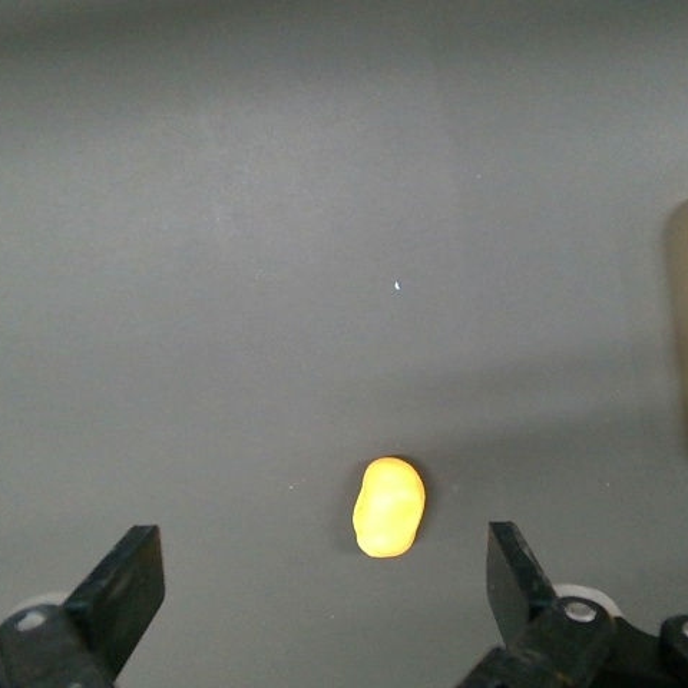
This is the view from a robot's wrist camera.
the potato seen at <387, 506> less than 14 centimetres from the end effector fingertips no
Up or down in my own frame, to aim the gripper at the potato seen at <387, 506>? down
